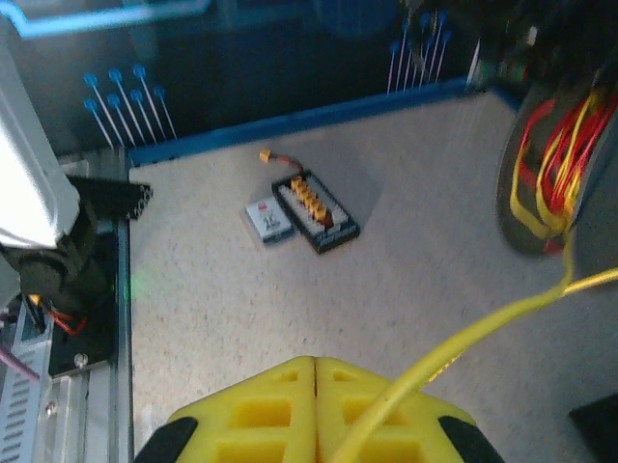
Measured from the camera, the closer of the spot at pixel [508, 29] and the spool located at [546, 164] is the spot at pixel [508, 29].
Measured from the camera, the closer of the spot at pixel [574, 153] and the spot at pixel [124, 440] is the spot at pixel [574, 153].
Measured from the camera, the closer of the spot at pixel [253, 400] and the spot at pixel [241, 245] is the spot at pixel [253, 400].
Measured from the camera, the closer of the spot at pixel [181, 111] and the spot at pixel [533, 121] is the spot at pixel [533, 121].
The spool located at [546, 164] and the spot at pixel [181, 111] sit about 58.0 cm from each other.
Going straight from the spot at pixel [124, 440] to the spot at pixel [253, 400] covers 38.6 cm.
